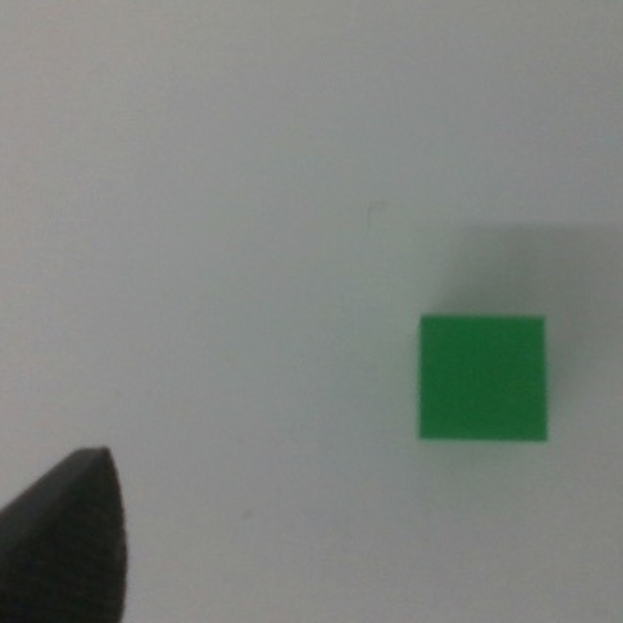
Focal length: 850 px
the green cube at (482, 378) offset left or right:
4 cm to the right
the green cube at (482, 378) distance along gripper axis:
20 cm
